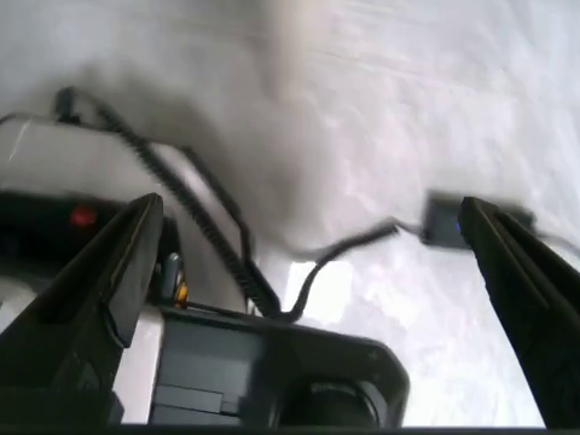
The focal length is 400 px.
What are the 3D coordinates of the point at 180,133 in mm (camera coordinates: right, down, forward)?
(-207, -158, 743)

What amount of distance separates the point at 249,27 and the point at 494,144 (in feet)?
1.68

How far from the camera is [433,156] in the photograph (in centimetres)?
75.9

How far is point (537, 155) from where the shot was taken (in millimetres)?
767

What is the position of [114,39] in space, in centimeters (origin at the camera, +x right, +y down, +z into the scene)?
(-32.1, -32.5, 71.2)

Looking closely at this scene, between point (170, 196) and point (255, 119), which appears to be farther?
point (255, 119)

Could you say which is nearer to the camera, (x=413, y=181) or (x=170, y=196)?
(x=170, y=196)

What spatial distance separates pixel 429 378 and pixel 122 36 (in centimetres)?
90.9

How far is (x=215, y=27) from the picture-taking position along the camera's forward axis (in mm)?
715

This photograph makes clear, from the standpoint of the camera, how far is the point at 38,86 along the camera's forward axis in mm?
720

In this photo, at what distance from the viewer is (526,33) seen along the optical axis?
73.0 centimetres

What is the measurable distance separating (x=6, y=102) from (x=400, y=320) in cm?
87.1

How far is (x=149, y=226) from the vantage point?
11.7cm

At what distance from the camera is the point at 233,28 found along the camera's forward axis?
71.7 cm

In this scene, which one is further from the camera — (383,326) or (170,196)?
(383,326)

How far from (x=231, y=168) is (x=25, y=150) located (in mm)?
340

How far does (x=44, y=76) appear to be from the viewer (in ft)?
2.35

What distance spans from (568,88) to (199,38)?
697mm

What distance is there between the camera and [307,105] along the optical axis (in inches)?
29.23

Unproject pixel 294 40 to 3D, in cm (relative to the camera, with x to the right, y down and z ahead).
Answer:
(0.7, -32.6, 72.6)

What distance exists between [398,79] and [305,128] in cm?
19.7
